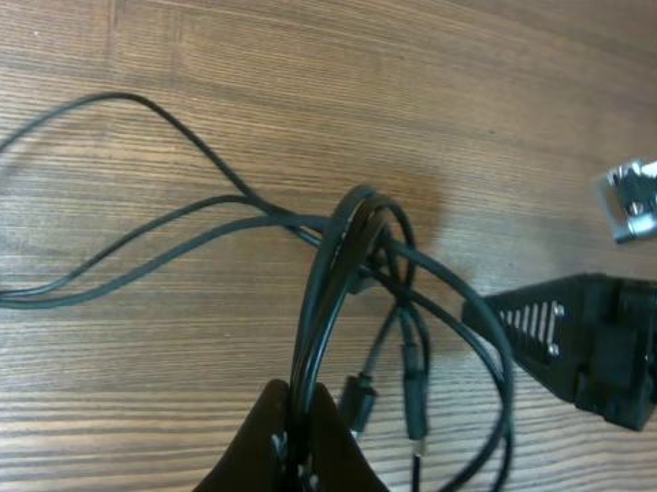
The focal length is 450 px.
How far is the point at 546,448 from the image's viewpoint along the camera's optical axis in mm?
352

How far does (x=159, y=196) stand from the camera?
25.0cm

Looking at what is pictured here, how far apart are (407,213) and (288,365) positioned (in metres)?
0.131

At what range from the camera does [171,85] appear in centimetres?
25.6

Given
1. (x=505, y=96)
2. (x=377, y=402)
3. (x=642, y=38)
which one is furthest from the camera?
(x=642, y=38)

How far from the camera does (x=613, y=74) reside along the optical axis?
15.91 inches

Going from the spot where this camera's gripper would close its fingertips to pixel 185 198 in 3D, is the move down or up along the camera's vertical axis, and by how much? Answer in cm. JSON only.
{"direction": "up", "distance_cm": 6.2}

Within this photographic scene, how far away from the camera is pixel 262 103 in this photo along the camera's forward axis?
27.7cm

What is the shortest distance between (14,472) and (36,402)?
0.036 metres

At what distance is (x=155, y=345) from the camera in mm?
245

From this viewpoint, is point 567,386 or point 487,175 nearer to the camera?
point 567,386

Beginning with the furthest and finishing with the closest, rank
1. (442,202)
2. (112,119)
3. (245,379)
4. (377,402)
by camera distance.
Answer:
(442,202) → (377,402) → (245,379) → (112,119)

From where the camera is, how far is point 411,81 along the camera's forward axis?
32.1cm

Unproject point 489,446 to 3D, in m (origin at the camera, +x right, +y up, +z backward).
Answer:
(0.116, -0.146, -0.329)

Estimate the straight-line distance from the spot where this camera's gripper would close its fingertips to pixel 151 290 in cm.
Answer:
17.7

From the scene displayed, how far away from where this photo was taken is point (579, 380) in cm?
22.5

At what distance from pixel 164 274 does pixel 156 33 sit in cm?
14.2

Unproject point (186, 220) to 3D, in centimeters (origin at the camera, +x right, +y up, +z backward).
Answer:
(-8.3, 1.5, -25.5)

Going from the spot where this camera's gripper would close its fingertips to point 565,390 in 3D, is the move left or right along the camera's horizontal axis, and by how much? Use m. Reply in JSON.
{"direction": "right", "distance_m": 0.127}

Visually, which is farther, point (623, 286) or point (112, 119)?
point (112, 119)

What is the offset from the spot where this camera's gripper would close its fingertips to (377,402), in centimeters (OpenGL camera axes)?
(3.9, -7.0, -20.3)

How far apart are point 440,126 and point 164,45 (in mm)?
194

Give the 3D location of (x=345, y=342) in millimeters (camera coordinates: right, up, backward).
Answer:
(11, -63, -290)

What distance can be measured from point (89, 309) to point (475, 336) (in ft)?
0.845

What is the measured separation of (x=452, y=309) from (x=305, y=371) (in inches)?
10.08

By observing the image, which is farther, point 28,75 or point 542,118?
point 542,118

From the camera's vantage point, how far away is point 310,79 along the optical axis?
290 millimetres
